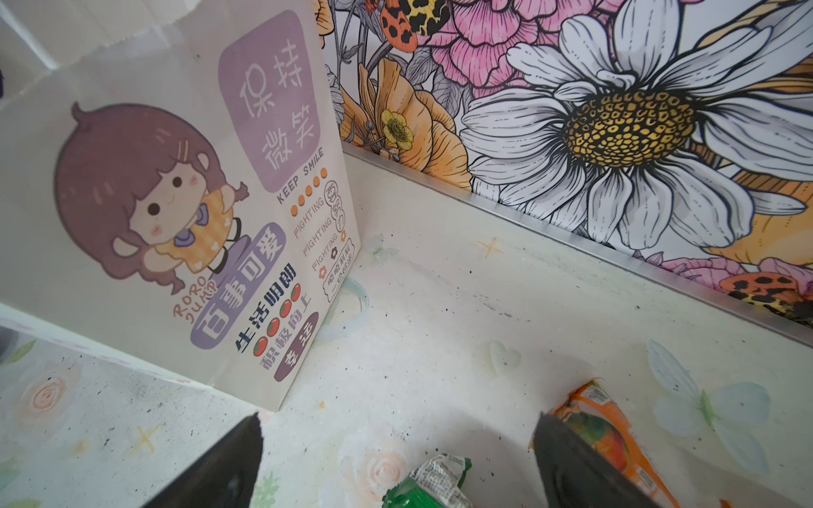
After turning the image 90 degrees clockwise, is the green packet at 430,487 above or below the orange packet at 588,411?
above
Suppose a grasp at the current spot misses the orange packet at 588,411. Seen from the camera, which side of the empty grasp is the orange packet at 588,411 on, left or right?
right
